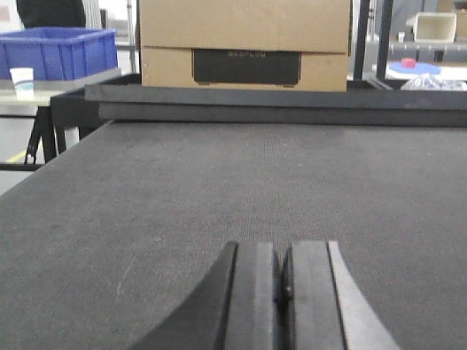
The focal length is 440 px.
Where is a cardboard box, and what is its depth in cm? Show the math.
Position in the image: (244, 37)
Edges: (141, 35), (350, 43)
Size in the image = √((350 - 141)² + (43 - 35)²) = 209 px
Physical size ≈ 45.8 cm
Depth = focal length · physical size / size in the image = 440 · 45.8 / 209 = 96.4 cm
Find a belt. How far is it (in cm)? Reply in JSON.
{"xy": [399, 183], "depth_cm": 65.3}
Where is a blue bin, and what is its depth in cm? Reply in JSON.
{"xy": [58, 50], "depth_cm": 147.2}
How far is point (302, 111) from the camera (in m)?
0.971
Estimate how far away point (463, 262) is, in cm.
45.0
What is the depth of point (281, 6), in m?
0.941
